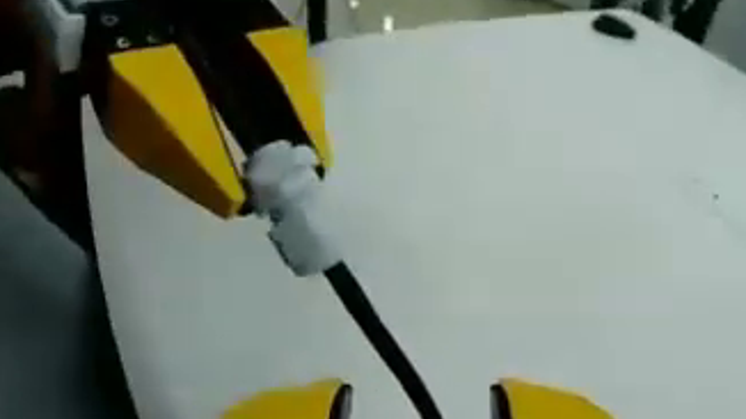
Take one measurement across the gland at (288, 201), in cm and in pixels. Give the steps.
Actual span ≈ 3.4 cm
Opposite edges: (273, 143), (309, 275)
Apparent span = √((309 − 273)² + (275 − 143)²) = 137 px
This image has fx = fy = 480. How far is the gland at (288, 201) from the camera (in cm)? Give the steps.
Depth = focal length × actual span ÷ apparent span = 480 × 3.4 ÷ 137 = 11.9 cm
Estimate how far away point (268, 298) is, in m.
0.329
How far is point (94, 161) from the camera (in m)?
0.421
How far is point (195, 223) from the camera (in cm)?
37.7
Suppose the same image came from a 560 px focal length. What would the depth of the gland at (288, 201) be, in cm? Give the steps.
Depth = focal length × actual span ÷ apparent span = 560 × 3.4 ÷ 137 = 13.9 cm
